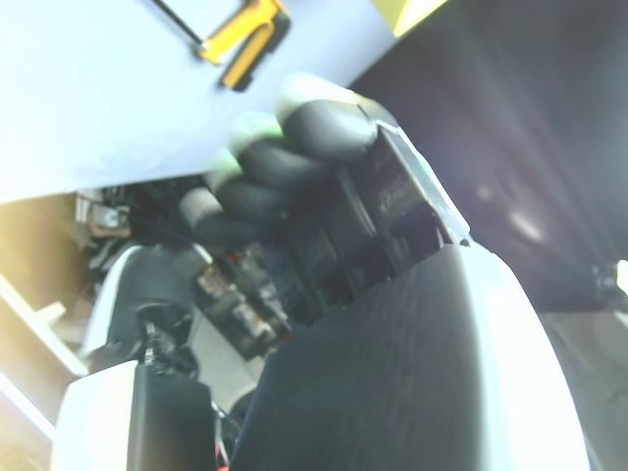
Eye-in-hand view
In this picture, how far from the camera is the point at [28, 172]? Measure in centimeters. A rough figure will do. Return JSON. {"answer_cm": 27}
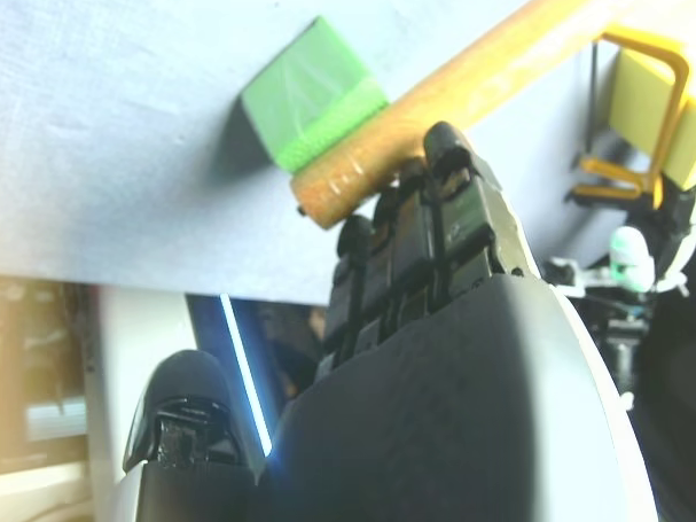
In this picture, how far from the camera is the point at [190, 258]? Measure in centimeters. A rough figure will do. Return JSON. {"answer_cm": 30}
